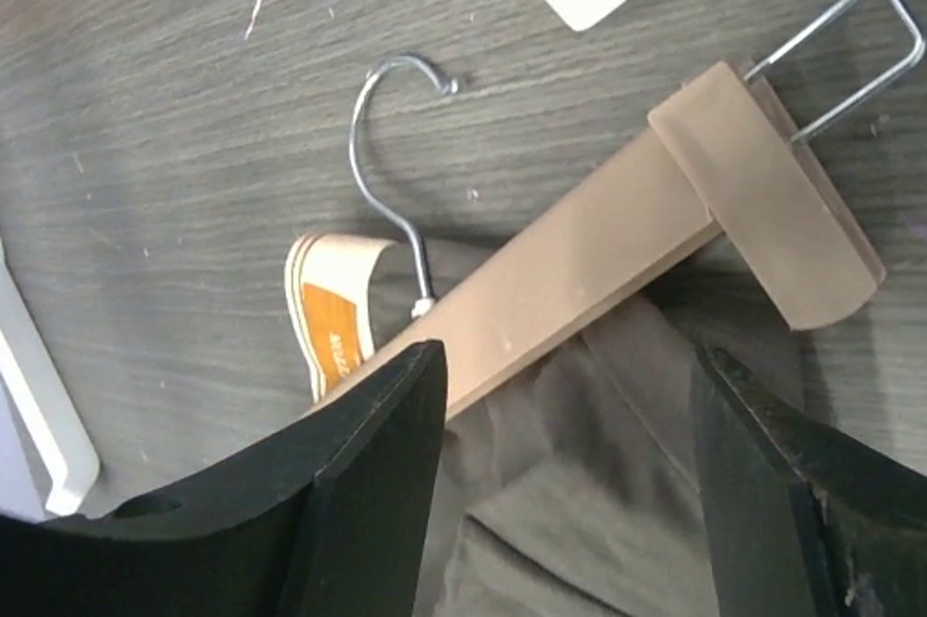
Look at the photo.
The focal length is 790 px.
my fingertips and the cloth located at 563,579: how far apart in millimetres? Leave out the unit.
62
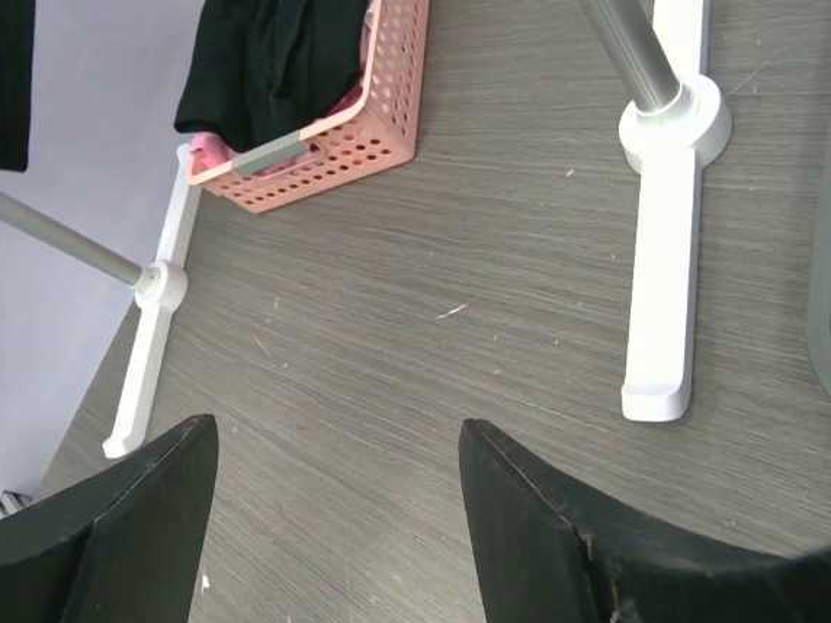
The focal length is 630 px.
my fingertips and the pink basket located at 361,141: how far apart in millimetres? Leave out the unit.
406
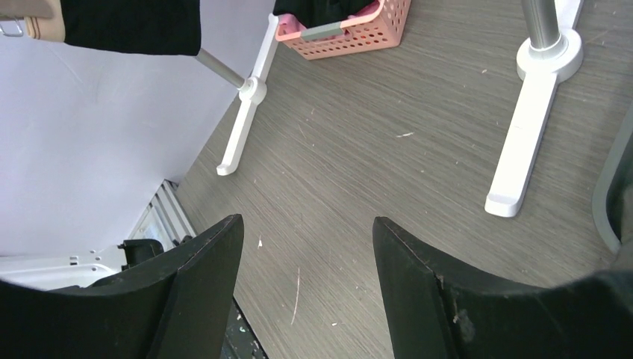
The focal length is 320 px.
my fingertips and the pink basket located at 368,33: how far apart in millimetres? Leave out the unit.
420
